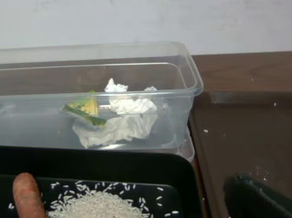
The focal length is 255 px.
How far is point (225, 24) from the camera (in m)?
0.57
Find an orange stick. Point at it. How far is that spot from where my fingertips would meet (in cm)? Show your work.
Where the fingertips would meet: pixel (106, 186), depth ≈ 9.5 cm
Orange stick: pixel (29, 204), depth ≈ 24.9 cm
Ahead = object depth - fingertip depth = 24.9 - 9.5 = 15.4 cm
Right of the fingertips ≈ -7.7 cm
Down from the fingertips ≈ 7.3 cm
Distance = √(ahead² + right² + down²) = √(15.4² + (-7.7)² + 7.3²) = 18.7 cm
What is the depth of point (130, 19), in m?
0.58
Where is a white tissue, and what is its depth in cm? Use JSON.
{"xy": [123, 116], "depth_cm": 29.5}
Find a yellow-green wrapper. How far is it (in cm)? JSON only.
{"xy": [84, 107], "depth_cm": 28.8}
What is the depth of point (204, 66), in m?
0.55
